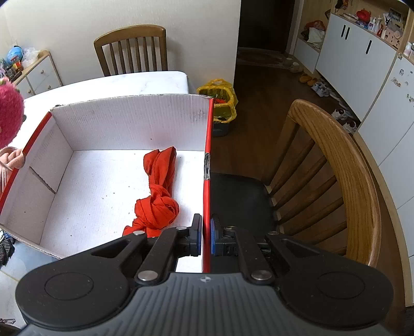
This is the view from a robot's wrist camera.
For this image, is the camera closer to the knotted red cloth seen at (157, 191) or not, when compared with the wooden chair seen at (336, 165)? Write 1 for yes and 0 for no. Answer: 1
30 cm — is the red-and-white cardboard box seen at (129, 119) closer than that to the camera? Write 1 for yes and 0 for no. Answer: 1
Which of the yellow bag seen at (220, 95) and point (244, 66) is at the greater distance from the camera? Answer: Point (244, 66)
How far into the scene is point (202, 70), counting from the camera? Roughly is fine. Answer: Approximately 117 cm
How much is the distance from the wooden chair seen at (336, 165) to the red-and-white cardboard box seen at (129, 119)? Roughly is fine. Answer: Approximately 38 cm
